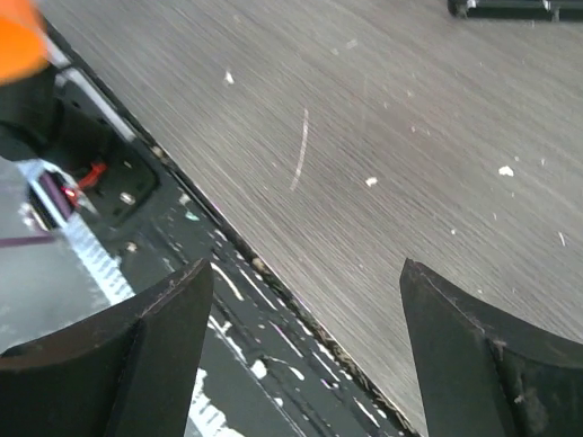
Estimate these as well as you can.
the surface at <415, 426> camera range = 32 cm
the surface at <520, 333> or the surface at <396, 91> farther away = the surface at <396, 91>
the surface at <391, 20> observed depth = 40 cm
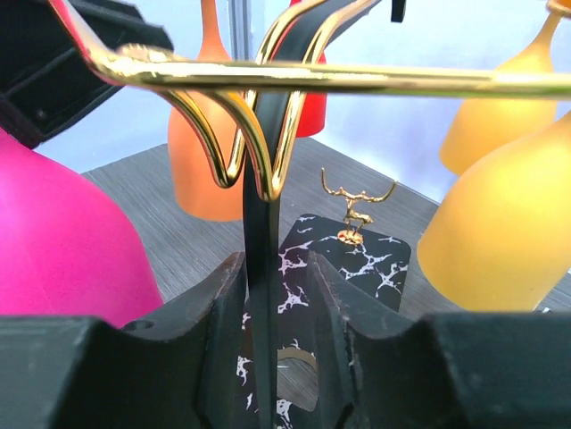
the surface at <533, 130> camera range = 28 cm
the surface at <211, 376> or the surface at <136, 292> farther away = the surface at <136, 292>
the surface at <344, 259> observed depth = 39 cm
